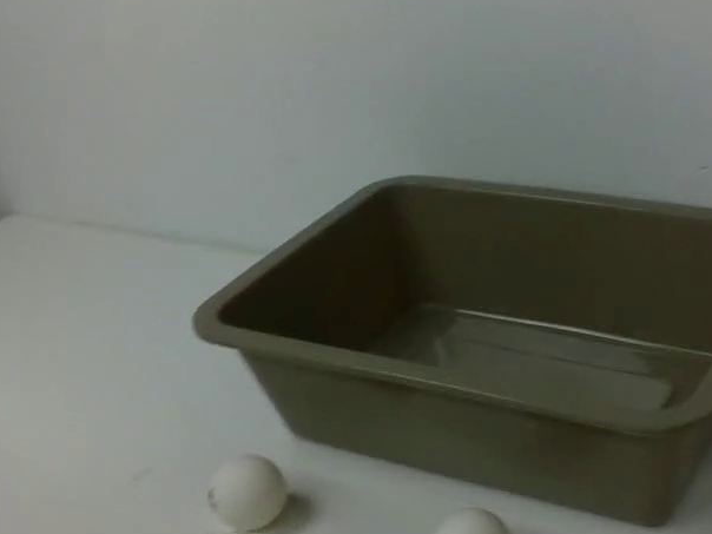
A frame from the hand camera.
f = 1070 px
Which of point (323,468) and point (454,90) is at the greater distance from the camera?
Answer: point (454,90)
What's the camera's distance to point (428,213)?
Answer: 29.5 inches
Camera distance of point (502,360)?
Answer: 27.6 inches
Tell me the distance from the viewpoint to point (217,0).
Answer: 31.6 inches
